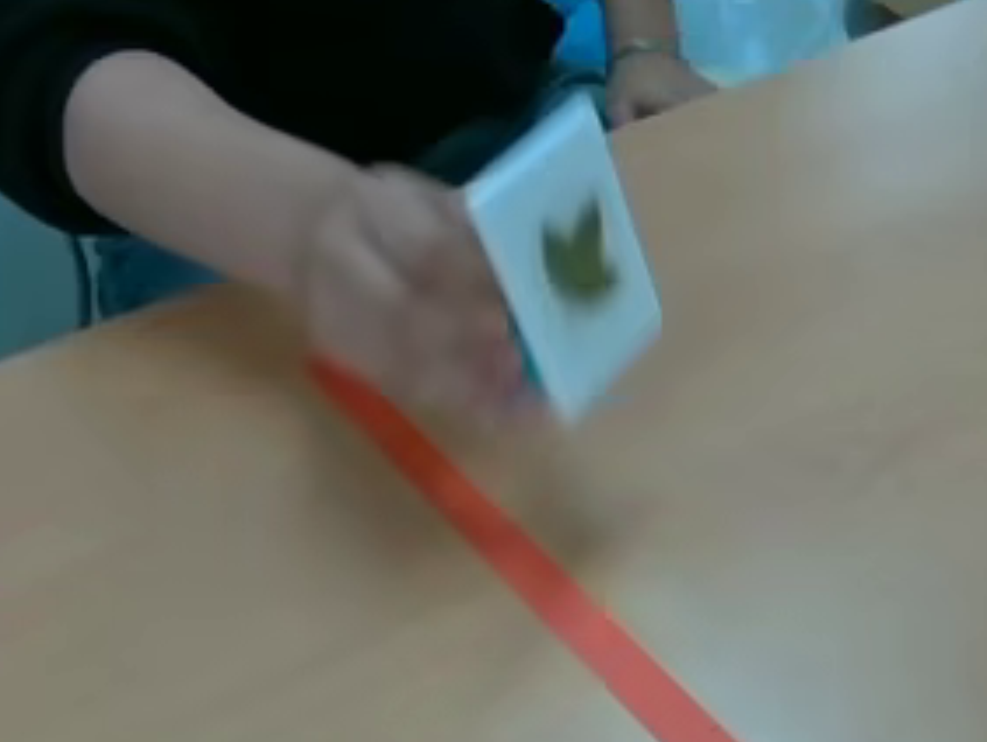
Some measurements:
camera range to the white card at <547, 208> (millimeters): 449
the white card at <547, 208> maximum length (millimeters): 90
